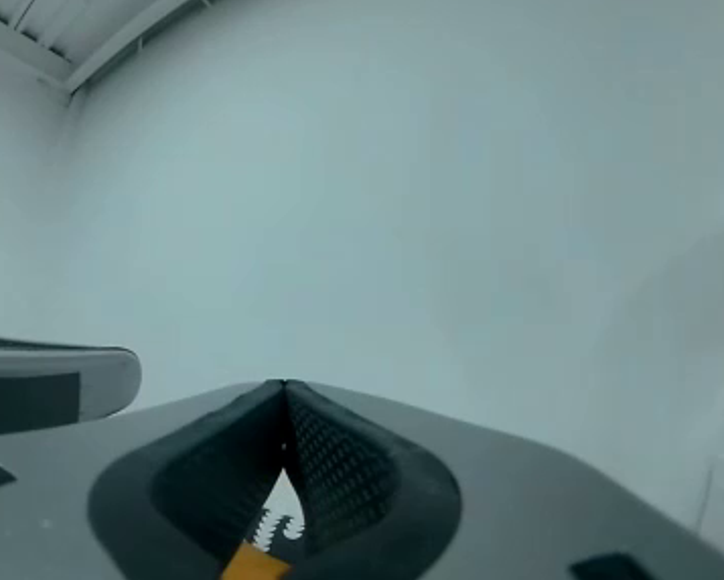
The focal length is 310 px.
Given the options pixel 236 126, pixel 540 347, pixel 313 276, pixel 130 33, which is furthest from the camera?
pixel 130 33

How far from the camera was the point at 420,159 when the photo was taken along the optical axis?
0.672 meters

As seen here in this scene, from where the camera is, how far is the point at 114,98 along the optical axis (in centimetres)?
112.8

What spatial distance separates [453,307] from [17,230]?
2.164m

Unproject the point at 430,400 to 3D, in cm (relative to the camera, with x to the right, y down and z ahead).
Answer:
(14.0, 22.1, 62.6)

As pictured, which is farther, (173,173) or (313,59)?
(173,173)

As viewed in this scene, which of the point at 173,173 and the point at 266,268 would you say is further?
the point at 173,173

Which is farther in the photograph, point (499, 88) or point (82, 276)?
point (82, 276)

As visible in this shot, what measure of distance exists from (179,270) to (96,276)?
54.2 cm

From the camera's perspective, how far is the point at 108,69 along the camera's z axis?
1199 mm

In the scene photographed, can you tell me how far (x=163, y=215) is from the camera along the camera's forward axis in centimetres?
89.3

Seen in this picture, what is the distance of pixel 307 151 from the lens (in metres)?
0.754

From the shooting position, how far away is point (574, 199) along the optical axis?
577 millimetres

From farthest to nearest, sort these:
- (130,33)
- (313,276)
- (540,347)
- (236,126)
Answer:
(130,33) → (236,126) → (313,276) → (540,347)

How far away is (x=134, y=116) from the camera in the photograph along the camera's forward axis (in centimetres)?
103.2

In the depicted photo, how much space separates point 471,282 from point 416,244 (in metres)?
0.138

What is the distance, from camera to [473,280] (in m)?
0.626

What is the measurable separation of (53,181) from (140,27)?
1088mm

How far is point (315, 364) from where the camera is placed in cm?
70.2

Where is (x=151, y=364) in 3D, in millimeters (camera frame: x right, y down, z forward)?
(-659, 267, 850)

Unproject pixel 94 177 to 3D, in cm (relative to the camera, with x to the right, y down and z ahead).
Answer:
(-130.8, -51.4, 108.2)

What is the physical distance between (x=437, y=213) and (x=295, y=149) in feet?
1.389

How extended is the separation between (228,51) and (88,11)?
1.150 meters
